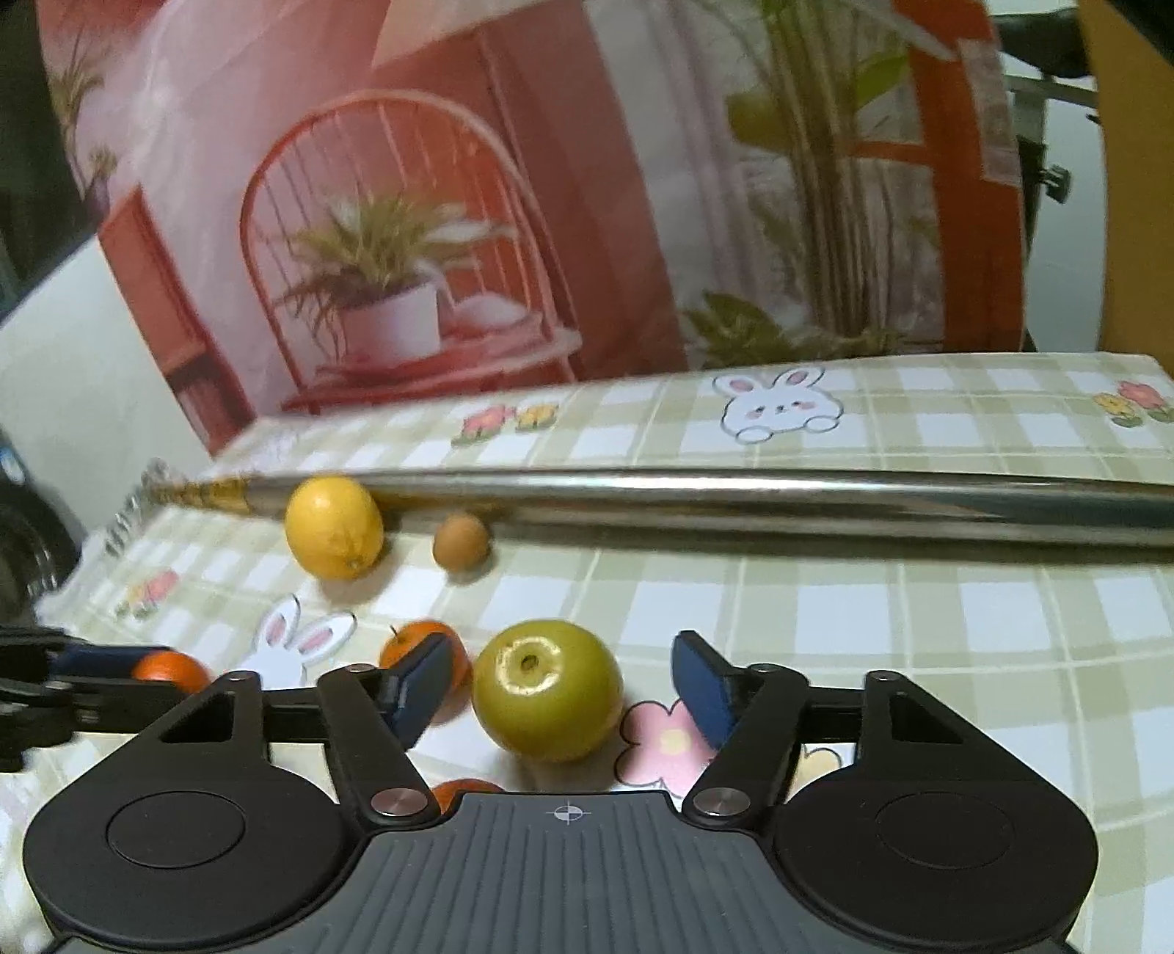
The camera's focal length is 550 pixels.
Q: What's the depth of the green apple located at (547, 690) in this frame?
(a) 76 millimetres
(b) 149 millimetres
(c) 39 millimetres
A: (b) 149 millimetres
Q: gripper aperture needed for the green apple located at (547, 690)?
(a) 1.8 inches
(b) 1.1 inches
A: (a) 1.8 inches
